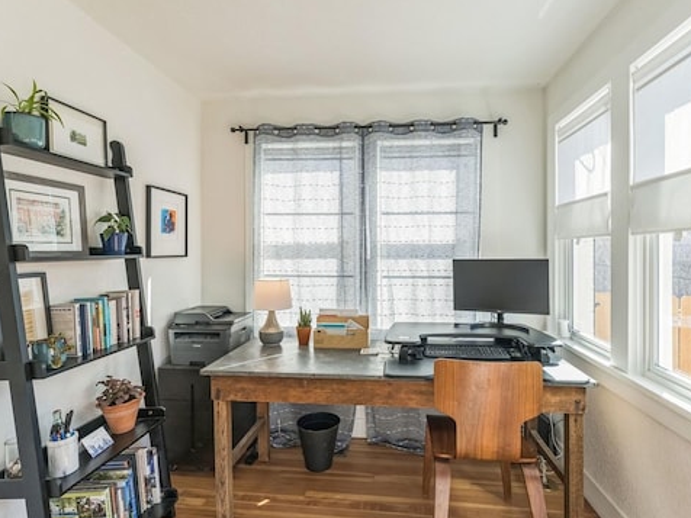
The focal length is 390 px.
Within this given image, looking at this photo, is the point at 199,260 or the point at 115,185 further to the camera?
the point at 199,260

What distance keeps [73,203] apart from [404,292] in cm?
203

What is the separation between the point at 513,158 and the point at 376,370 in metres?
1.82

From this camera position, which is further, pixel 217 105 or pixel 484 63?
pixel 217 105

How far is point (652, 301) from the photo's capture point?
5.51ft

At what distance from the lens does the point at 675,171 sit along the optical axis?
4.77 ft

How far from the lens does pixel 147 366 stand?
7.20 feet

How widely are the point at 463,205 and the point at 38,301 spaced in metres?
2.43

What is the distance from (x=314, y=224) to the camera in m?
2.95

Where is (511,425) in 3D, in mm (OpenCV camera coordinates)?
(686, 682, 1610)

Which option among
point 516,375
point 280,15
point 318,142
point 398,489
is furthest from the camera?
point 318,142

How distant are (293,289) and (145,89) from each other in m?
1.62

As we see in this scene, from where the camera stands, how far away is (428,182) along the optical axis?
2.81 metres

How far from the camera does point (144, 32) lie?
212 centimetres

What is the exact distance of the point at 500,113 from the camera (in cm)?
276

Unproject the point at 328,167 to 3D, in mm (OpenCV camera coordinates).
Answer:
(-116, -683, 2920)

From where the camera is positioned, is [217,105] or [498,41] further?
[217,105]

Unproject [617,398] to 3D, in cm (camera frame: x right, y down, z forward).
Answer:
(132, 67, 187)

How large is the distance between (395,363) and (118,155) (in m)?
1.82

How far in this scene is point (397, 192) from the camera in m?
2.85

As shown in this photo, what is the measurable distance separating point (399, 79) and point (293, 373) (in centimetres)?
201

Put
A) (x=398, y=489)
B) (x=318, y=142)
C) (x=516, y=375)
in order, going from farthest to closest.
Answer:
(x=318, y=142), (x=398, y=489), (x=516, y=375)

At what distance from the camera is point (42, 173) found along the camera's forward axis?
5.78ft
